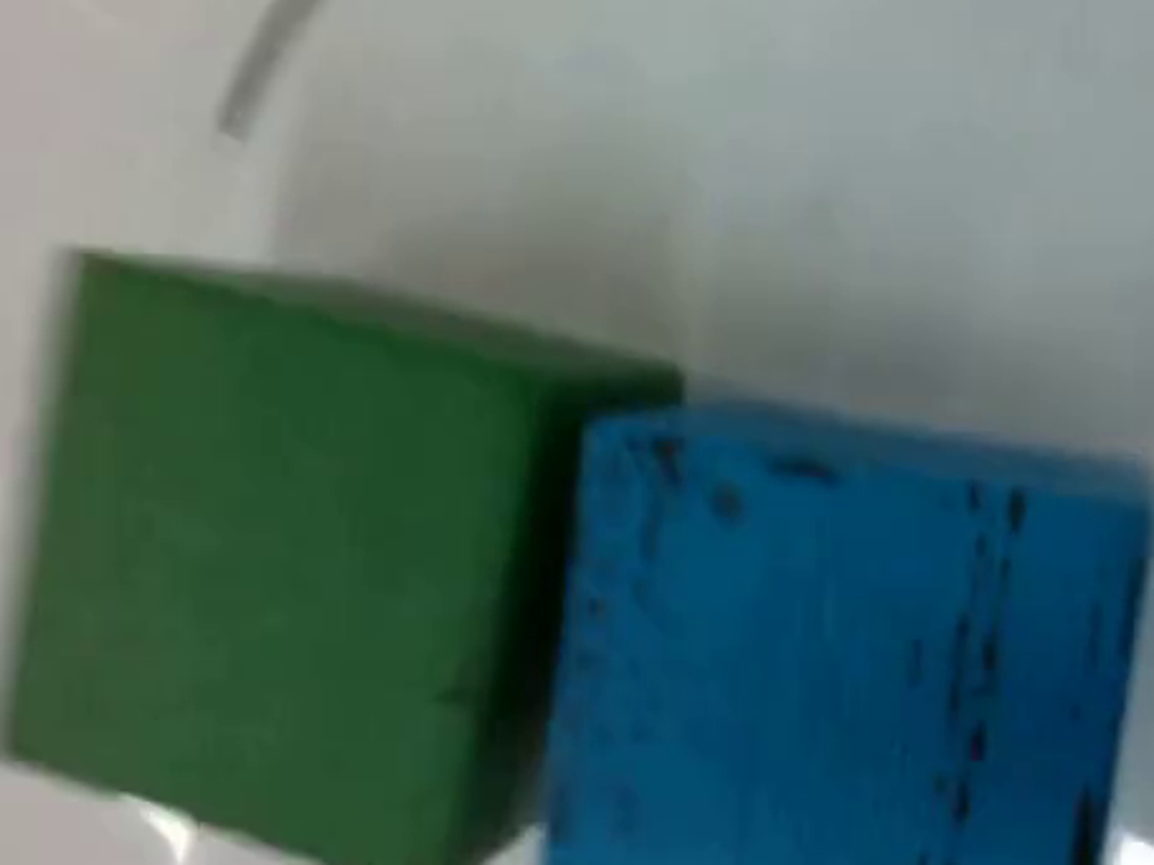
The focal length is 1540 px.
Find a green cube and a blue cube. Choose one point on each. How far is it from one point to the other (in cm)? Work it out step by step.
Green cube: at (298, 572), depth: about 15.1 cm
Blue cube: at (850, 645), depth: about 14.0 cm
Gap across the image: about 5.4 cm
Depth gap = 15.1 - 14.0 = 1.1 cm
Distance = sqrt(gap across the image^2 + depth gap^2) = sqrt(5.4^2 + 1.1^2) = 5.5 cm
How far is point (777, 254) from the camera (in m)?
0.19
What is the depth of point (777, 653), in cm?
14.1
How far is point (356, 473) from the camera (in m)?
0.15
